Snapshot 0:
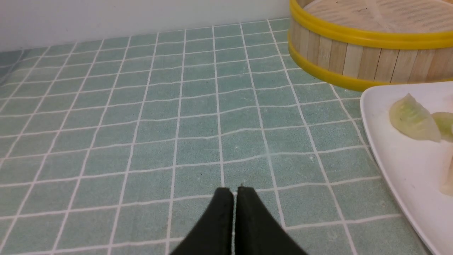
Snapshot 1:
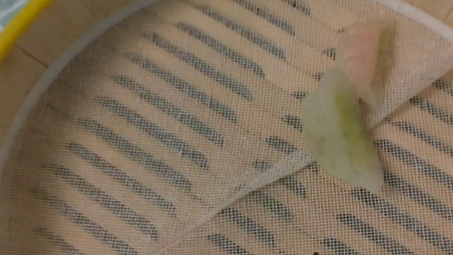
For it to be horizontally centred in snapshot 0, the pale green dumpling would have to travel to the left.
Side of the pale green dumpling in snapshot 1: right.
